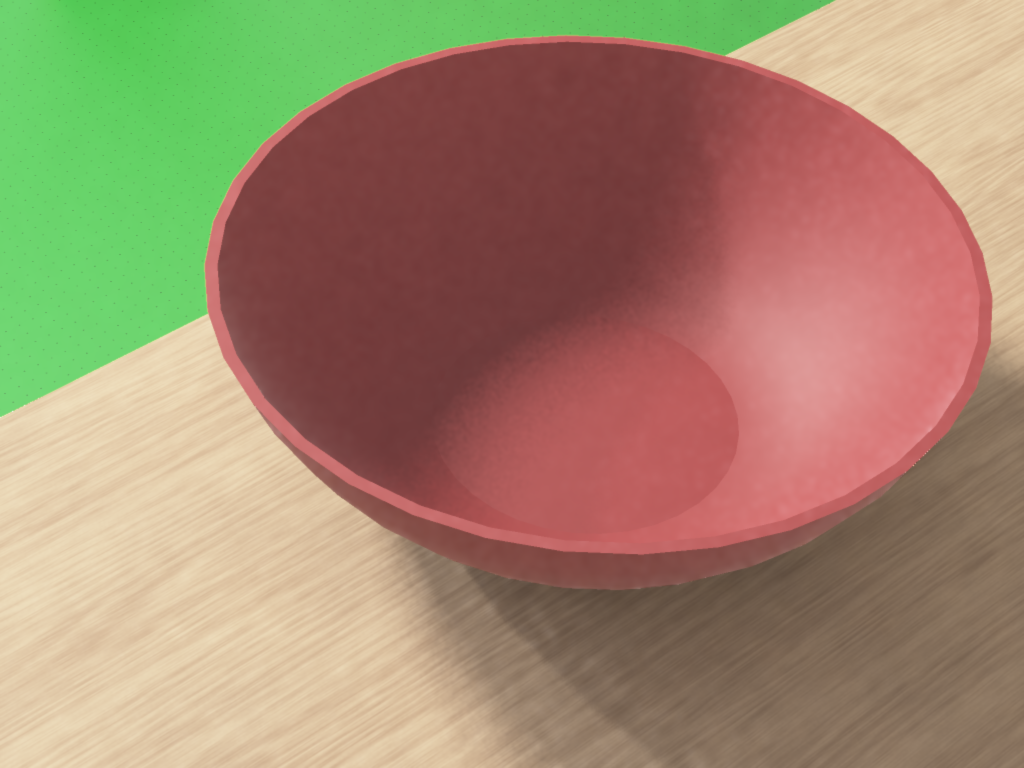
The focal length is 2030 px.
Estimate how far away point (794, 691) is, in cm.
46.1
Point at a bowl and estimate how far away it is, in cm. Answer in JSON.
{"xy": [597, 306], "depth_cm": 54.5}
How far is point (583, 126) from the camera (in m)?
0.550
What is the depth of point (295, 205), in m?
0.513
